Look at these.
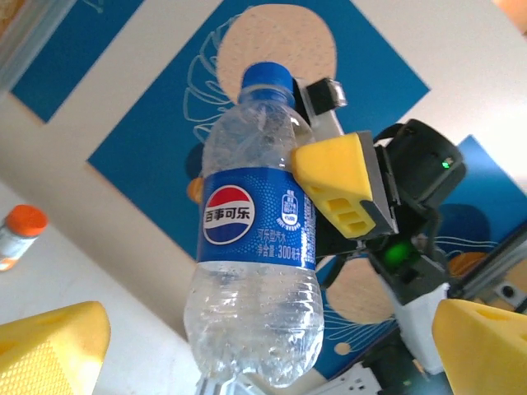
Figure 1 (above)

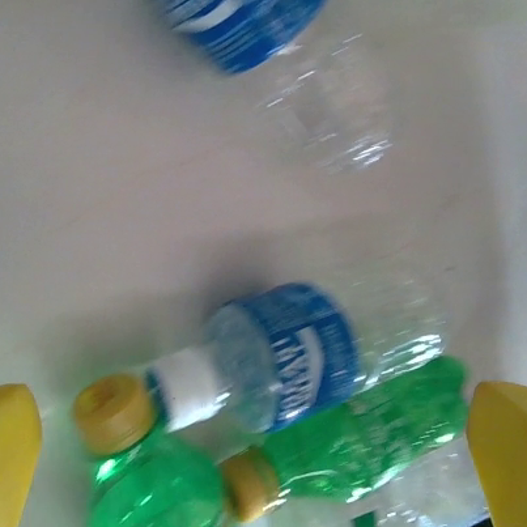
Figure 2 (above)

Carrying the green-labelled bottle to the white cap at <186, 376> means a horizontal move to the left in the frame.
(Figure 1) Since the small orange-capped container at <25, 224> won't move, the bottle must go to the left in the image to meet it.
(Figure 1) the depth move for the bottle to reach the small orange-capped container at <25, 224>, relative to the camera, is farther
